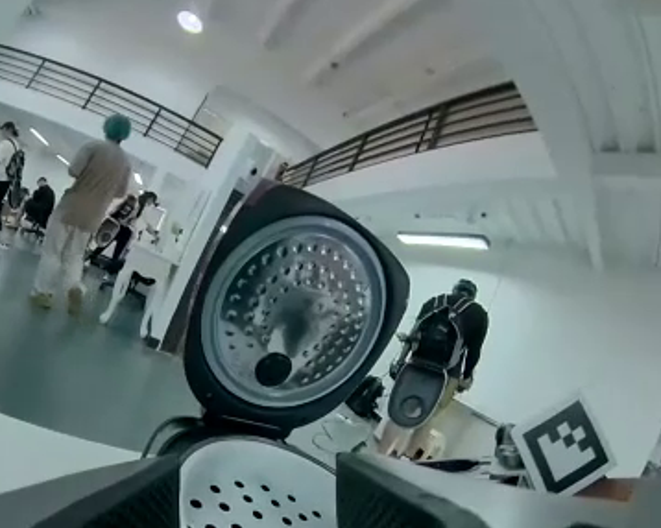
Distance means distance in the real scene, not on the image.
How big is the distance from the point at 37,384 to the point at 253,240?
1620 mm

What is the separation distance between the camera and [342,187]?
390.9 cm

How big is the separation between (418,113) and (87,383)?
14.340 feet

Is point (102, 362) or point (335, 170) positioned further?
point (335, 170)

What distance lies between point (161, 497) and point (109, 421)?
155.6 cm

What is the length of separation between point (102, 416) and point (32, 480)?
122.0 centimetres

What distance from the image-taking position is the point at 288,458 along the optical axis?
27.4cm

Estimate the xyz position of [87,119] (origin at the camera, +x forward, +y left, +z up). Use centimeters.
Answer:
(384.7, 427.3, 304.1)

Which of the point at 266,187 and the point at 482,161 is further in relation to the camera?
the point at 482,161

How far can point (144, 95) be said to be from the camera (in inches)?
175.54

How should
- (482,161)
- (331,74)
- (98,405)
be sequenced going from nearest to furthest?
(98,405)
(482,161)
(331,74)

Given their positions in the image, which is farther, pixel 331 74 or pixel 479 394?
pixel 331 74

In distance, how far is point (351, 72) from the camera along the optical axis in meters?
5.037

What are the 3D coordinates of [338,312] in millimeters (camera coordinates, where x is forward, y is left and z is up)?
(340, -11, -59)

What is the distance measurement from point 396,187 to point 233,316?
3065 mm

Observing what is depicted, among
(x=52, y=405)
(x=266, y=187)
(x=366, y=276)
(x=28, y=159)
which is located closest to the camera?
(x=266, y=187)

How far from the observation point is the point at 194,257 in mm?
2131

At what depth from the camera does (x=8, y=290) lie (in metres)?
1.359

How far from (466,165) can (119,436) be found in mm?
3172

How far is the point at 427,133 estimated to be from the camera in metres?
3.230

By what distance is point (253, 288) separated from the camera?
27.7cm

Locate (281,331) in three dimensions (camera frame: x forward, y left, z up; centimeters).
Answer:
(30.3, 5.4, -7.6)

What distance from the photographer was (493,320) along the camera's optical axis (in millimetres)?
2855
